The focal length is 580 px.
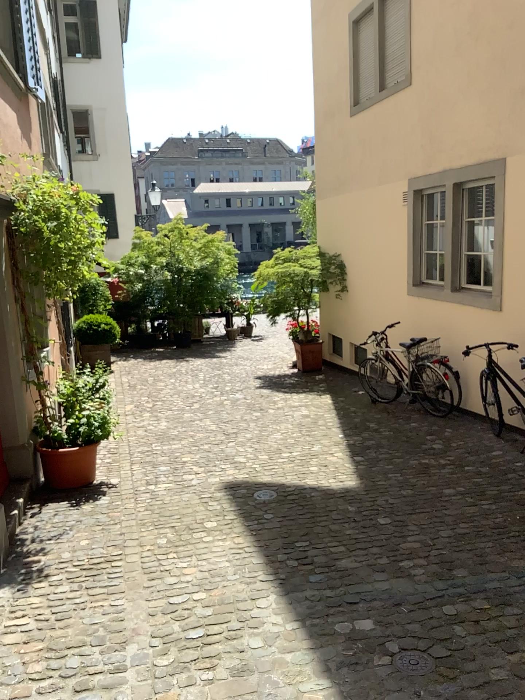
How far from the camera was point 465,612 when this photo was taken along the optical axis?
2.96 m

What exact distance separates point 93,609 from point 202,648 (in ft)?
2.35

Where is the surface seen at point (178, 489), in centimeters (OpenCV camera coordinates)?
(-69, 113, 468)

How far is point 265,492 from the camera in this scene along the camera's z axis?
462 cm

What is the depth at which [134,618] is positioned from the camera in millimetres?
3049

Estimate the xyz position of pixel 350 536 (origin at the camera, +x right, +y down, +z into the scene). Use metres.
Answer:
(0.57, 1.24, 3.87)

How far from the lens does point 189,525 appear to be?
4.07 meters

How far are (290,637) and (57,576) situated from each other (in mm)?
1496

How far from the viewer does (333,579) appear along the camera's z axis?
3340 millimetres

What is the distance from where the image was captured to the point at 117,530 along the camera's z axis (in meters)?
4.03

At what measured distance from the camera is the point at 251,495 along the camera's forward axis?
4.57 metres

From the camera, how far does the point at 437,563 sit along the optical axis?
3477 mm

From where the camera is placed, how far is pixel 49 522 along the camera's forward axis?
421cm

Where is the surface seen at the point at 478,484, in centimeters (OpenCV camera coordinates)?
(171, 108, 464)
